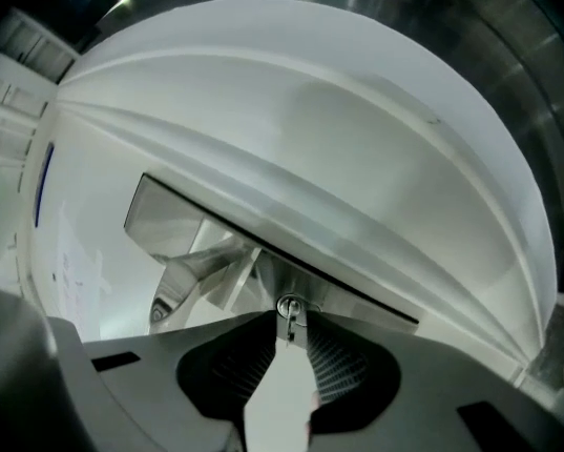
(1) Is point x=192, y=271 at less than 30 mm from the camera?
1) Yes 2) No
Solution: 2)
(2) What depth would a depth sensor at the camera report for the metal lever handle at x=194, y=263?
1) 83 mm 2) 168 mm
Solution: 1)
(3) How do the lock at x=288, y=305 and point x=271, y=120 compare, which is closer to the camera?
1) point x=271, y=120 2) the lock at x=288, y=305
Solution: 1)
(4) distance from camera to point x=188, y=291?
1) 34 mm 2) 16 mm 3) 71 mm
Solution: 3)
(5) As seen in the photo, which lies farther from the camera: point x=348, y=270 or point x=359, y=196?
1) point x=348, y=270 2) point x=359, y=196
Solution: 1)
